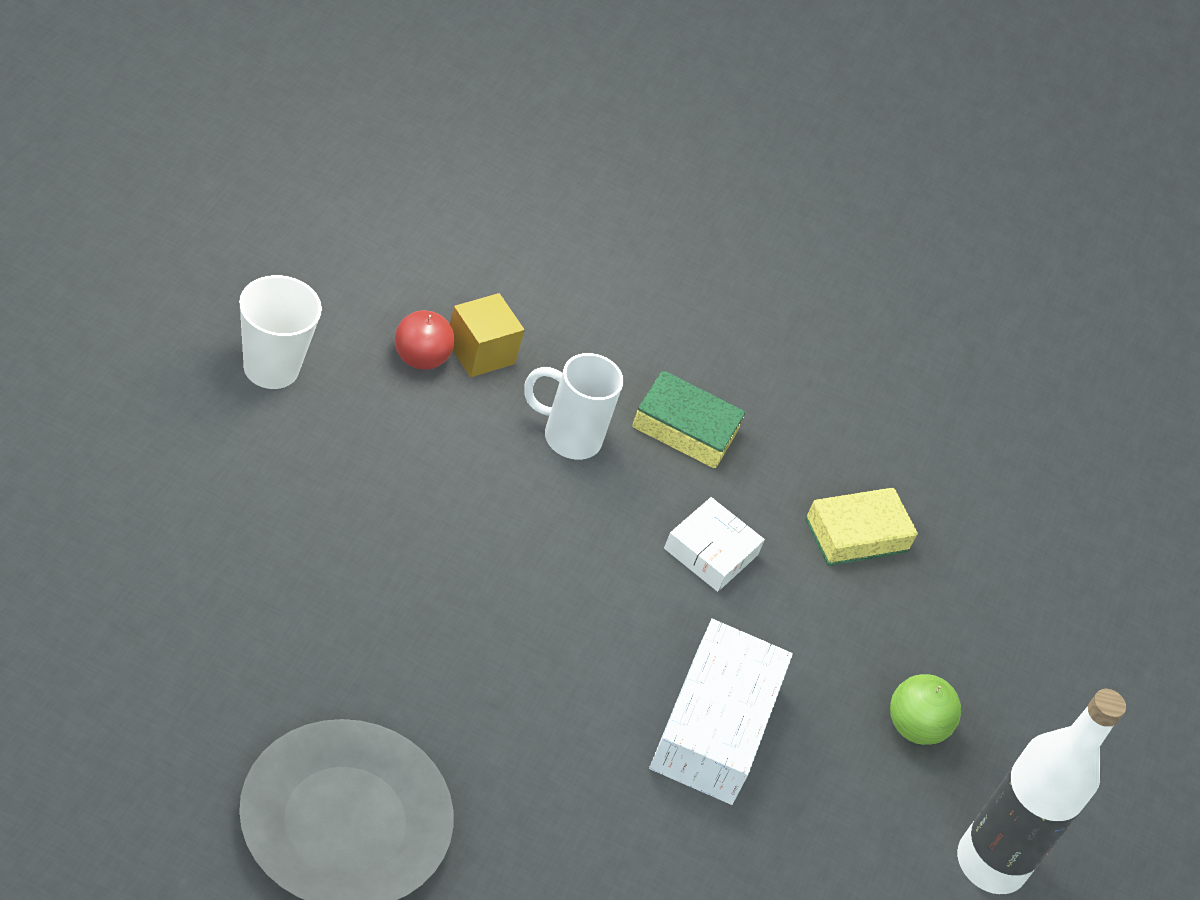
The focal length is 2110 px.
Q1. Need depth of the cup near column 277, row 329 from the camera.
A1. about 2.34 meters

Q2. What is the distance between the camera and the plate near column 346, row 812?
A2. about 2.01 meters

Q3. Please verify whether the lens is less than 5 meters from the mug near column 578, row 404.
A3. yes

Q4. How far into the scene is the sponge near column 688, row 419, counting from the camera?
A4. about 2.38 meters

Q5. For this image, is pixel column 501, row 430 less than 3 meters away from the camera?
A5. yes

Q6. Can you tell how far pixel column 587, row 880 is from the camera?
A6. about 2.03 meters

